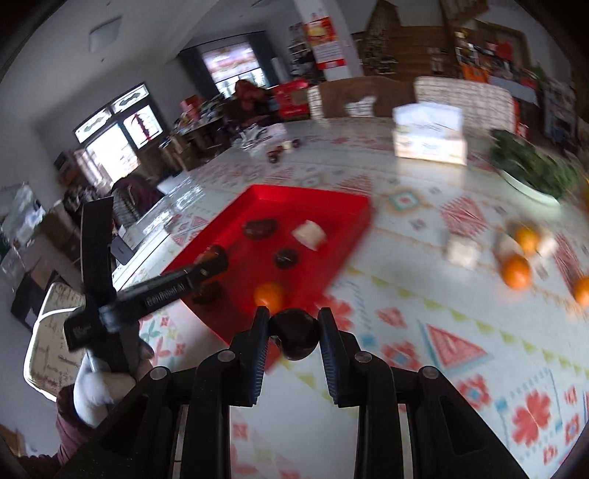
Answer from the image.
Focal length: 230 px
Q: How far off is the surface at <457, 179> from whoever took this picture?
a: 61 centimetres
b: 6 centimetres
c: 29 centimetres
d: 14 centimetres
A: c
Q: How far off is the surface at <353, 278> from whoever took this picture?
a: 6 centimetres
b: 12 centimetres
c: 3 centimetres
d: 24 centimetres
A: d
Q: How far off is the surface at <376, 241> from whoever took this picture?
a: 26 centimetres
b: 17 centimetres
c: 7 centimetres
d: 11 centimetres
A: a
